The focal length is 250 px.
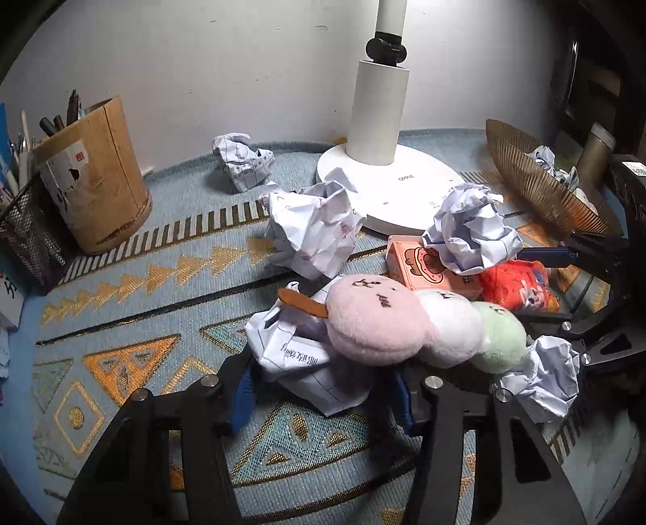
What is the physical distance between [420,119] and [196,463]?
392 millimetres

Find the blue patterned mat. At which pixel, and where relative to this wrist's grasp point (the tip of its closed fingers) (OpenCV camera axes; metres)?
(120, 282), offset (-0.152, -0.025, 0.014)

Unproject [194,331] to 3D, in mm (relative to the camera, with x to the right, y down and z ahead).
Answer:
(-73, 36, 128)

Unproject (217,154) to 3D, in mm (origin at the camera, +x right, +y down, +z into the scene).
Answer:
(-90, -101, 188)

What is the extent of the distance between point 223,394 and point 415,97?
36.0cm

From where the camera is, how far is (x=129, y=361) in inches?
4.33

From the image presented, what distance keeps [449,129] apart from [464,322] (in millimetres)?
355

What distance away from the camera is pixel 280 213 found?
0.372 ft

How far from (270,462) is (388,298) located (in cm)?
9.2

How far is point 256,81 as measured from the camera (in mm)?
189

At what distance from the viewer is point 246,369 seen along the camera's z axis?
8.7 cm

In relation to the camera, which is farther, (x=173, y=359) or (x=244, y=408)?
(x=173, y=359)

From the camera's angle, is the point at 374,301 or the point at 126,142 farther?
the point at 126,142

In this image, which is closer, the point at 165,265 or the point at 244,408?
the point at 244,408

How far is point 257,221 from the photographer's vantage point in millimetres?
187

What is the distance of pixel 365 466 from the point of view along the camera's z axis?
3.46 inches

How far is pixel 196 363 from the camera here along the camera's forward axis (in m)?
0.116

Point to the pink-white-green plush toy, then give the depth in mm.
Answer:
[424, 323], 86 mm

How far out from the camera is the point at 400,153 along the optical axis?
9.64 inches
